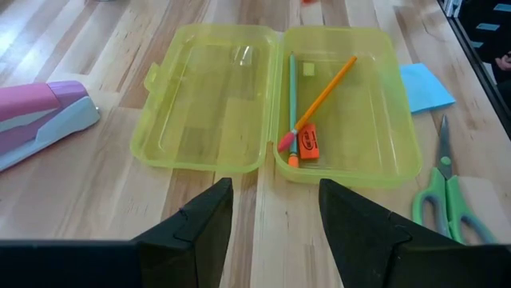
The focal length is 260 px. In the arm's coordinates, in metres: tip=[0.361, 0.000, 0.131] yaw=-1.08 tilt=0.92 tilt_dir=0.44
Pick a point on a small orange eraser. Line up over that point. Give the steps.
Small orange eraser: pixel (307, 139)
Spot straight below the gripper: (258, 255)
Offset right in the picture ≈ 0.054 m
Offset up in the picture ≈ 0.118 m
Picture right, in the arm's axes = (cos(yaw), sin(yaw)) = (cos(-1.08), sin(-1.08)) = (0.471, -0.882)
Picture up, in the arm's axes = (-sin(yaw), cos(yaw)) = (0.882, 0.471)
Move = offset right × picture right + offset up × picture up = 0.054 × (0.471, -0.882) + 0.118 × (0.882, 0.471) = (0.130, 0.008) m
Goal = tip + move = (0.361, 0.000) + (0.130, 0.008) = (0.491, 0.008) m
Distance to move = √(0.130² + 0.008²) = 0.130 m
Lined up already (within 0.02 m)? 0.130 ≥ 0.02, so no
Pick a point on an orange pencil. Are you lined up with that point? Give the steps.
Orange pencil: pixel (286, 141)
Spot straight below the gripper: (258, 255)
Offset right in the picture ≈ 0.029 m
Offset up in the picture ≈ 0.112 m
Picture right, in the arm's axes = (cos(yaw), sin(yaw)) = (cos(-1.08), sin(-1.08)) = (0.471, -0.882)
Picture up, in the arm's axes = (-sin(yaw), cos(yaw)) = (0.882, 0.471)
Move = offset right × picture right + offset up × picture up = 0.029 × (0.471, -0.882) + 0.112 × (0.882, 0.471) = (0.112, 0.027) m
Goal = tip + move = (0.361, 0.000) + (0.112, 0.027) = (0.473, 0.027) m
Distance to move = √(0.112² + 0.027²) = 0.115 m
Lined up (within 0.02 m)? 0.115 ≥ 0.02, so no
